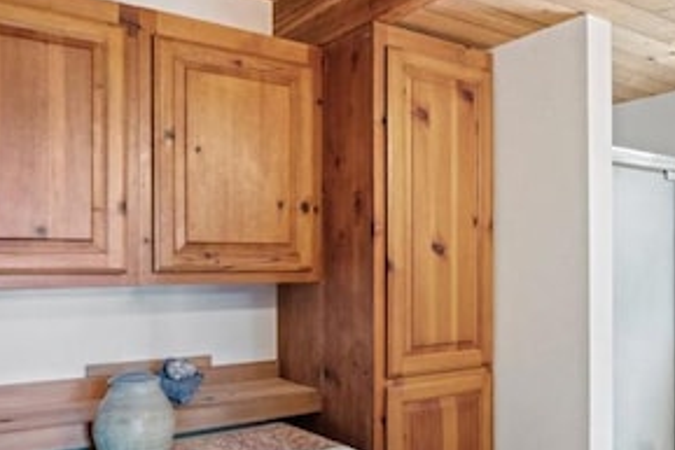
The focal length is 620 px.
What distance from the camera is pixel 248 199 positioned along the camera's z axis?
6.30ft

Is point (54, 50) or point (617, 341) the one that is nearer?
point (54, 50)

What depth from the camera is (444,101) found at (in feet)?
6.65

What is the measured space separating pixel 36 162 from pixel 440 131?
1146 millimetres

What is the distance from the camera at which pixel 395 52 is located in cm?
191

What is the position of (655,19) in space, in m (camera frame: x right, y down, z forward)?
(1.00, -0.63, 1.93)

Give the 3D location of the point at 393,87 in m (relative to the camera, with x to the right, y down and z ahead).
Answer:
(0.18, -0.40, 1.90)

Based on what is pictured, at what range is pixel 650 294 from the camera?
217 cm

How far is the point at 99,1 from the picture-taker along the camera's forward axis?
5.77 ft

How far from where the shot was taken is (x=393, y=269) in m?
1.85

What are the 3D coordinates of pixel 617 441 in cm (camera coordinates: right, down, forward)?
(97, 75, 201)

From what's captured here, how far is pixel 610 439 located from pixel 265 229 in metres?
1.23

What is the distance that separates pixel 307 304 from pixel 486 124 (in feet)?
2.83

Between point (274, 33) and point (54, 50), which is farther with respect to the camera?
point (274, 33)

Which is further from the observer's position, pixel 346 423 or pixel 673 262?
pixel 673 262

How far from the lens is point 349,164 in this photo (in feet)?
6.38

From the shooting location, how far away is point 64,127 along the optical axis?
5.56ft

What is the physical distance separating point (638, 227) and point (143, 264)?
65.0 inches

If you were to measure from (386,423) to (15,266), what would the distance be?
107cm

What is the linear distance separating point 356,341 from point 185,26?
1029 millimetres

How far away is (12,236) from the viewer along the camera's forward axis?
63.4 inches
